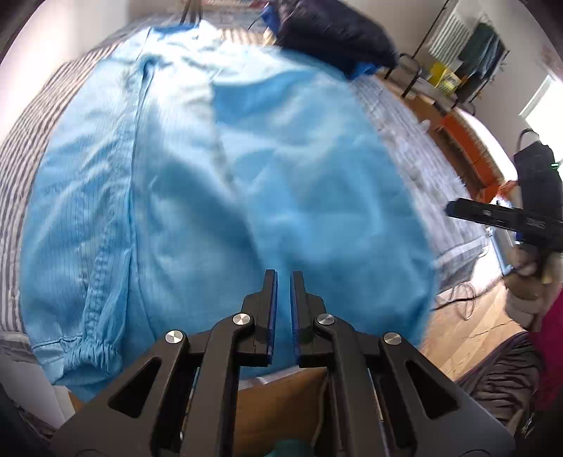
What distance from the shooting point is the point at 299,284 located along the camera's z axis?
0.107 metres

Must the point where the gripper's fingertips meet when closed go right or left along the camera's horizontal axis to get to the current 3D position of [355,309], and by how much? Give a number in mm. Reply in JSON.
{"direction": "right", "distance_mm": 58}

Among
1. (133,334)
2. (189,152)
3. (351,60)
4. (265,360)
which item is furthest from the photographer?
(351,60)

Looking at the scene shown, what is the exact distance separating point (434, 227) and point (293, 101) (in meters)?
0.260

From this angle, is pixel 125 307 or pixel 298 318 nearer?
pixel 298 318

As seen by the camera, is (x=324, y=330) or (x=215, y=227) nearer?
(x=324, y=330)

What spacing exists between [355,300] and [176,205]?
166mm

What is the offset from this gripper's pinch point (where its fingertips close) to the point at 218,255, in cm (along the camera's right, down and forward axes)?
(-4.8, -1.1, 2.8)

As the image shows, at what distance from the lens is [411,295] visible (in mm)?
157

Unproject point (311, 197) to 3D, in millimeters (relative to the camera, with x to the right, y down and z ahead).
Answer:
(27, -24, 196)

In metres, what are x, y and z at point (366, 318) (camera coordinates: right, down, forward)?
(0.066, 0.074, 0.151)

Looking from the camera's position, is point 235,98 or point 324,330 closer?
point 324,330

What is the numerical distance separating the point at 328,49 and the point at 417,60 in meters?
1.790

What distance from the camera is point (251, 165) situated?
0.665ft

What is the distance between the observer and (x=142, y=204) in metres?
0.165

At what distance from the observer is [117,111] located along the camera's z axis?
20.0cm

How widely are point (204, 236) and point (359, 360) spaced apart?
0.463 ft

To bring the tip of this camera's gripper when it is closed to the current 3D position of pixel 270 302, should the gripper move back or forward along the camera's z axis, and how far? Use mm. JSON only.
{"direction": "back", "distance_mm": 38}

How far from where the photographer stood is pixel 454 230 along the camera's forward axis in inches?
10.11

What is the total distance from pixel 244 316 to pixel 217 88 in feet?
1.000

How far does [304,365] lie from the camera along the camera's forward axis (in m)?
0.067

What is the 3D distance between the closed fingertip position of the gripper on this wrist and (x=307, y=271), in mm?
37

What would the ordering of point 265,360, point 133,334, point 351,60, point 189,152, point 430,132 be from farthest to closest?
point 430,132 > point 351,60 > point 189,152 > point 133,334 > point 265,360

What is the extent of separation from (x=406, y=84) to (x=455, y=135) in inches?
28.40

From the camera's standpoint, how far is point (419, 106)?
1357mm

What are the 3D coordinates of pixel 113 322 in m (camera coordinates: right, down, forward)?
(-0.122, 0.071, 0.110)

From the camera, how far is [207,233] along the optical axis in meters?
0.164
